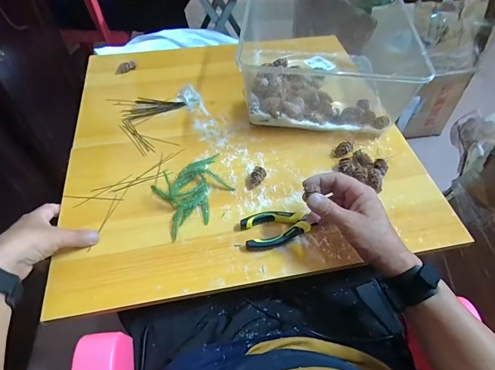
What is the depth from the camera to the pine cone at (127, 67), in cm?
70.3
